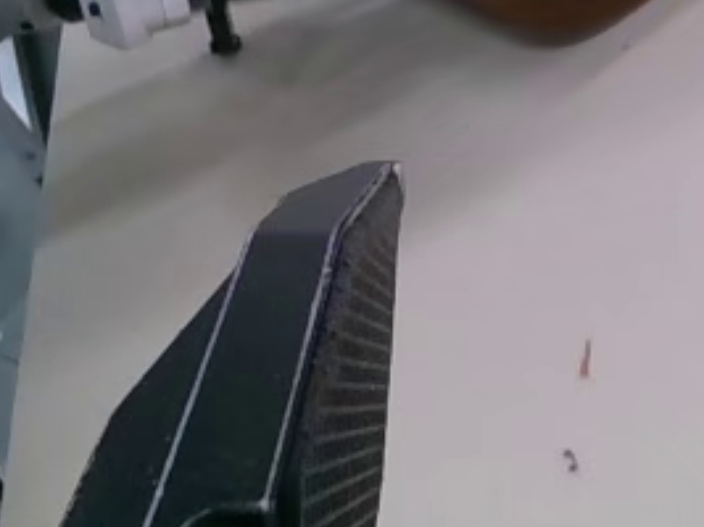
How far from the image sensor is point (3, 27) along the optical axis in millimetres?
414

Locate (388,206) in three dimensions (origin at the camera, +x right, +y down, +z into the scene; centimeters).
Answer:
(0.3, -0.5, 9.4)

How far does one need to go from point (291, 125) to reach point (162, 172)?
5.8 centimetres

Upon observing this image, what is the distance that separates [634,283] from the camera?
0.314 metres

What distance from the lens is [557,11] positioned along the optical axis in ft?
1.282

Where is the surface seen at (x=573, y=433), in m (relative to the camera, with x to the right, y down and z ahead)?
(0.062, 0.047, 0.292)

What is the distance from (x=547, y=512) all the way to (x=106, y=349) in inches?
6.99

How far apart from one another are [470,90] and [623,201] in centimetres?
9.2

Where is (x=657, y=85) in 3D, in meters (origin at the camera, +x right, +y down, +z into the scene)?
(0.112, -0.065, 0.367)

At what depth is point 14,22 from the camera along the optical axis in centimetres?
41.2

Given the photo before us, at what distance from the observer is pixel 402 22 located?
1.467 ft

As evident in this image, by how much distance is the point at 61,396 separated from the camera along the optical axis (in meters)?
0.379

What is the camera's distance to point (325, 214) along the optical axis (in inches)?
3.27

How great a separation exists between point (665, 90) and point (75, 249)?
0.786 ft

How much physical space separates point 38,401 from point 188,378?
0.328 meters

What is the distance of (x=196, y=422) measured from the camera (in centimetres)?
6.8

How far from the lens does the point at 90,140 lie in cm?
47.1
